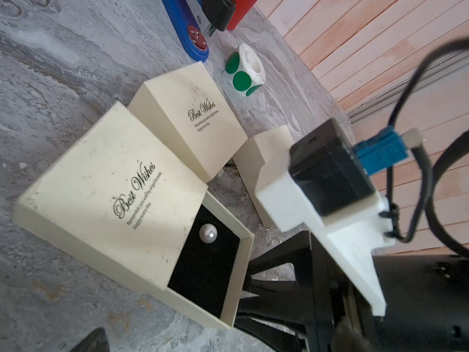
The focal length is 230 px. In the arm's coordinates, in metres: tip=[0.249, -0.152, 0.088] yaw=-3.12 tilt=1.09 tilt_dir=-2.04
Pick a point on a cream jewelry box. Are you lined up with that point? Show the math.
Cream jewelry box: at (112, 194)
Spot straight below the gripper: (142, 328)
Offset right in the picture ≈ -0.043 m
Offset up in the picture ≈ 0.062 m
Picture right, in the arm's axes = (cos(yaw), sin(yaw)) = (cos(-3.12), sin(-3.12)) = (-1.000, -0.022)
Picture up, in the arm's axes = (-sin(yaw), cos(yaw)) = (0.022, -1.000)
Move = offset right × picture right + offset up × picture up = -0.043 × (-1.000, -0.022) + 0.062 × (0.022, -1.000) = (0.044, -0.061) m
Goal = tip + move = (0.249, -0.152) + (0.044, -0.061) = (0.293, -0.213) m
Distance to move = √(0.044² + (-0.061)²) = 0.075 m
Lined up (within 0.02 m)? 0.075 ≥ 0.02, so no
